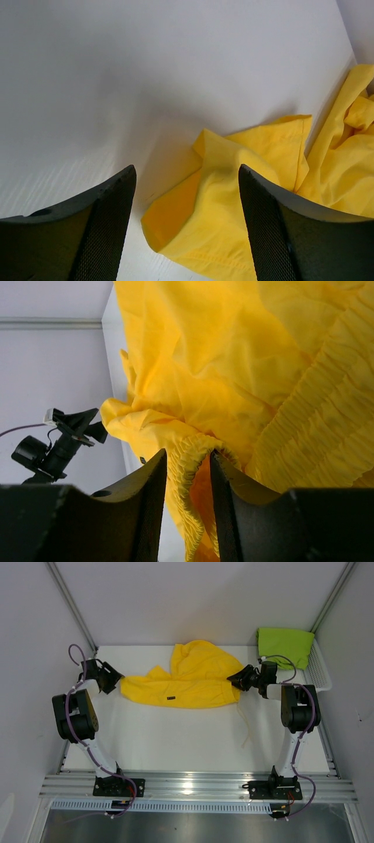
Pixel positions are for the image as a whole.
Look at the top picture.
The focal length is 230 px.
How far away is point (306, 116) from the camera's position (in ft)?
0.913

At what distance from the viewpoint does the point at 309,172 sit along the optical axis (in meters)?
0.328

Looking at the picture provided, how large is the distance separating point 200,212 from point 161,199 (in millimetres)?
41

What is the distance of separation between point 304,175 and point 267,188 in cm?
25.7

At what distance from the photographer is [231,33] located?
21.8 centimetres

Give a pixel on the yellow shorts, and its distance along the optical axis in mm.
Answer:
(233, 217), 214 mm

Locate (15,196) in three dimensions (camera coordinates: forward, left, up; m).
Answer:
(0.146, 0.112, -0.035)

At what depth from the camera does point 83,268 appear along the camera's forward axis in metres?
0.077

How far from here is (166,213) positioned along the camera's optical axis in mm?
198

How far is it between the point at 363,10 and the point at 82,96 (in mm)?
370

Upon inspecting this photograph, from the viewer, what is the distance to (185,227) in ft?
0.594

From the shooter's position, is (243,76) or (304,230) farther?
(243,76)

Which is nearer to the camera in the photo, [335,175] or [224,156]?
[224,156]

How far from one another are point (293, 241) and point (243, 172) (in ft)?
0.210

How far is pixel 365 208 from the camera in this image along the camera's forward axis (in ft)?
1.580

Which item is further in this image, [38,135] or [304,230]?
[38,135]

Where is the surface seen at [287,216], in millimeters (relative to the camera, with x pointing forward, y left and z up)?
(75, -33, -24)

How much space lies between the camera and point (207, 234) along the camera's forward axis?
0.211m
